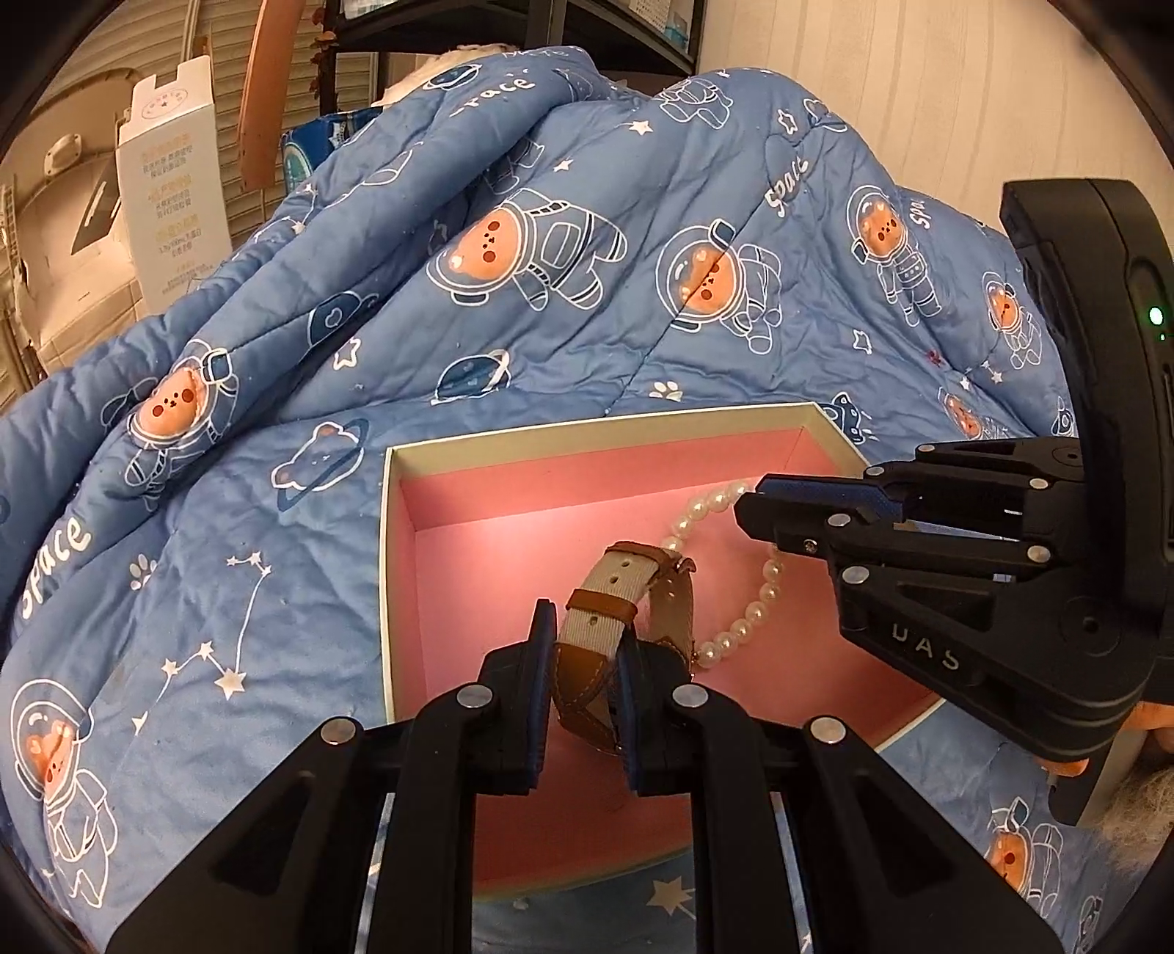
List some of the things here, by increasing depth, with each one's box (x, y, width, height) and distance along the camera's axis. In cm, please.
white pearl bracelet: [659, 481, 124, 188], 15.7 cm
pink open box: [381, 404, 555, 492], 19.4 cm

